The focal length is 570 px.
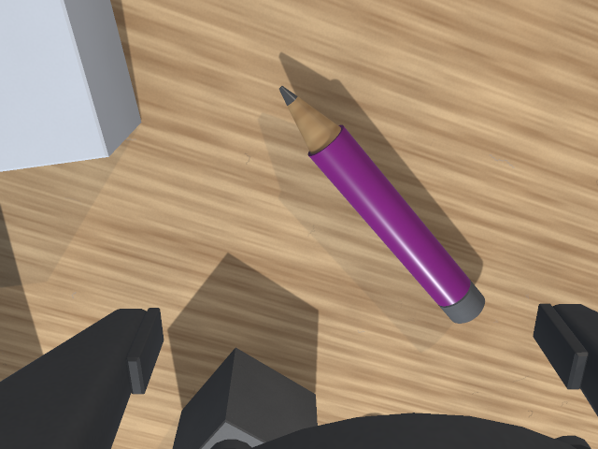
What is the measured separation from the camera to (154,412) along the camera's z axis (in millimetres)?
293

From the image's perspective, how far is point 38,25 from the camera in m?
0.169

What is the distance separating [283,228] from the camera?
0.250m

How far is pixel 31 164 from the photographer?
0.615 feet

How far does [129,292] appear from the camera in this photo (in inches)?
10.35

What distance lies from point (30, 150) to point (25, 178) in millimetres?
60

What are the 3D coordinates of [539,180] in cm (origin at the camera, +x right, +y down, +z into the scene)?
(10.3, -1.9, 24.2)

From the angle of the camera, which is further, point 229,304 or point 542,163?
point 229,304

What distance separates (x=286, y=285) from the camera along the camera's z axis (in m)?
0.263

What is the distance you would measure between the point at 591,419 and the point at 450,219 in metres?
0.146

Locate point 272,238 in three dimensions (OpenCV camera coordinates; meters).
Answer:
(-0.012, 0.006, 0.252)

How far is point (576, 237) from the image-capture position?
0.254m

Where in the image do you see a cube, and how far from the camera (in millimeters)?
(245, 406), 246 millimeters

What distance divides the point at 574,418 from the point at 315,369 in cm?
14.1

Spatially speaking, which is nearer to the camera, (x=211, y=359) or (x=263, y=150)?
(x=263, y=150)

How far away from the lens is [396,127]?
23.2 cm

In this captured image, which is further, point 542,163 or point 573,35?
point 542,163

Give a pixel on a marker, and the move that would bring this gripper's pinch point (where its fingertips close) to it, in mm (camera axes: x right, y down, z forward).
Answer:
(385, 210), offset (25, -25, 113)

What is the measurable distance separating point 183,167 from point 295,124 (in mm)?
51
